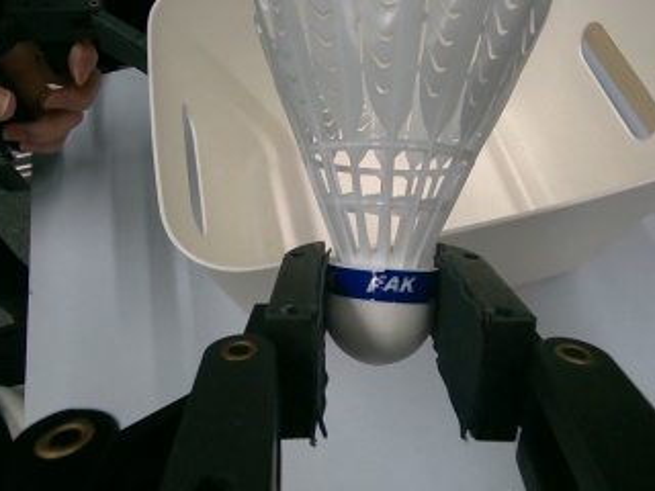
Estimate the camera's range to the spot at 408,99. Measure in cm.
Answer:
Roughly 7.5 cm.
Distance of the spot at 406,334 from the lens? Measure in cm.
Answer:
I'd estimate 8.9 cm.
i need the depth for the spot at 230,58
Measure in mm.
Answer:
Somewhere near 291 mm.
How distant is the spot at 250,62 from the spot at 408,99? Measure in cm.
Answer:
roughly 25.5 cm
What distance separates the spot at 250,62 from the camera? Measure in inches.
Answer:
It's about 11.8 in away.
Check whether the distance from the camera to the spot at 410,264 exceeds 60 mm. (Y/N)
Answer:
Y.
